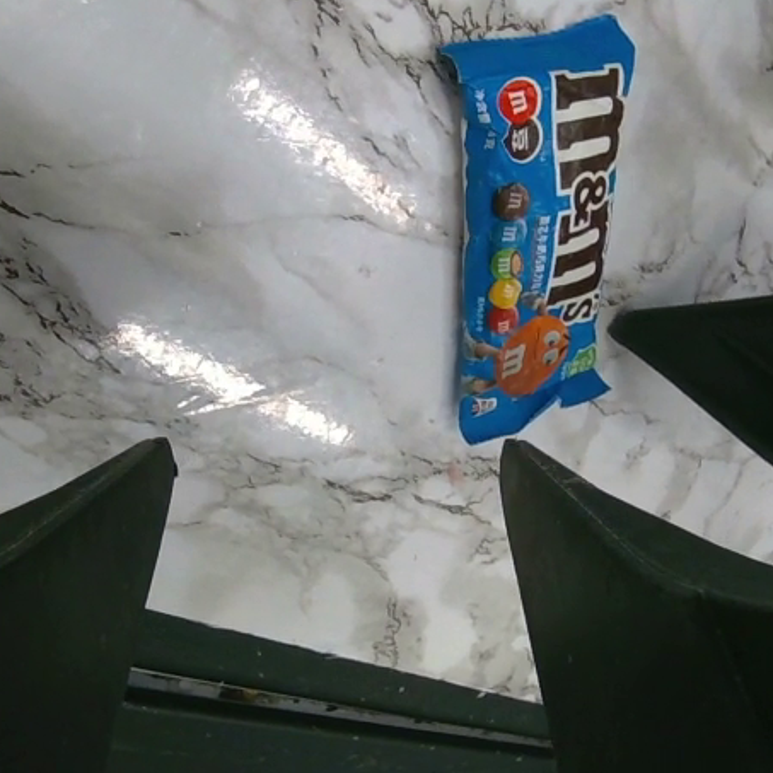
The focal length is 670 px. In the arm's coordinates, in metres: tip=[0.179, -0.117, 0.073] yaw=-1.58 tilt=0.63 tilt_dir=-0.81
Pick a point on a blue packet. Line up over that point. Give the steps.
Blue packet: pixel (545, 98)
Spot straight below the gripper: (241, 355)
Error right in the image: about 0.089 m
Error up in the image: about 0.070 m
Image right, in the arm's axes = (cos(yaw), sin(yaw)) = (cos(-1.58), sin(-1.58)) = (-0.009, -1.000)
Image up, in the arm's axes = (-sin(yaw), cos(yaw)) = (1.000, -0.009)
Move = error right * image right + error up * image up = 0.089 * (-0.009, -1.000) + 0.070 * (1.000, -0.009) = (0.069, -0.090) m
Target = tip + move = (0.179, -0.117) + (0.069, -0.090) = (0.248, -0.207) m
Length of the move = sqrt(0.069^2 + (-0.090)^2) = 0.113 m
Already lined up (within 0.02 m)? 0.113 >= 0.02, so no
